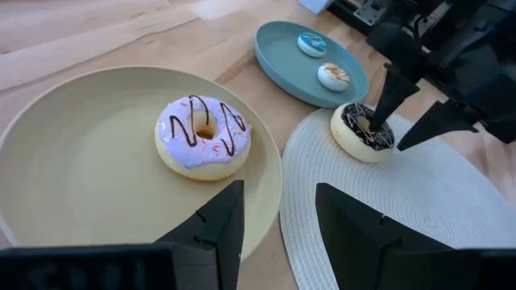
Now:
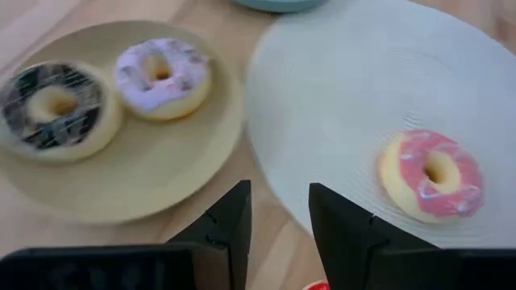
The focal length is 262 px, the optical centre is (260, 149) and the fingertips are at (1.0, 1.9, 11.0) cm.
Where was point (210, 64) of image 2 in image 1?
[251, 134]
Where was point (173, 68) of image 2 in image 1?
[218, 130]
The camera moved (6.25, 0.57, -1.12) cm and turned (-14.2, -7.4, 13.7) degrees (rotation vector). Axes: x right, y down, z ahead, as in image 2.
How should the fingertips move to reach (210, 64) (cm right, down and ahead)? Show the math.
Match in image 1: (251, 134)
Lens distortion: small
With the camera's turn undone = (251, 134) rotated by (14.2, 7.4, -13.7) degrees = (274, 65)
Parallax in x = 274 − 210 = 64 px
Pixels from centre = 274 − 260 = 14 px
Depth = (focal length × move right − pixels from centre × move ahead) / parallax = (262 × 6.25 − 14 × (-1.12)) / 64 = (1637.5 − (-15.68)) / 64 = 1653.18 / 64 = 25.8 cm
Right of the camera = (x − centre x) × depth / focal length = (210 − 260) × 25.8 / 262 = -4.9 cm
Down from the camera = (y − centre y) × depth / focal length = (64 − 149) × 25.8 / 262 = -8.4 cm
Offset = (right, down, depth) − fingertips = (-4.9, -8.4, 25.8) − (1.0, 1.9, 11.0) = (-5.9, -10.3, 14.8) cm
Would closing now pinch that exact spot? no
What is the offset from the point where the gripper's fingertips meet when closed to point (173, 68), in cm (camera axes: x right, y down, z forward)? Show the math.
Match in image 1: (218, 130)
Lens distortion: small
With the camera's turn undone = (218, 130) rotated by (14.2, 7.4, -13.7) degrees = (240, 70)
Parallax in x = 240 − 173 = 67 px
Pixels from centre = 240 − 260 = -20 px
Depth = (focal length × move right − pixels from centre × move ahead) / parallax = (262 × 6.25 − (-20) × (-1.12)) / 67 = (1637.5 − 22.4) / 67 = 1615.1 / 67 = 24.1 cm
Right of the camera = (x − centre x) × depth / focal length = (173 − 260) × 24.1 / 262 = -8.0 cm
Down from the camera = (y − centre y) × depth / focal length = (68 − 149) × 24.1 / 262 = -7.5 cm
Offset = (right, down, depth) − fingertips = (-8.0, -7.5, 24.1) − (1.0, 1.9, 11.0) = (-9.0, -9.4, 13.1) cm
Would closing now pinch that exact spot? no
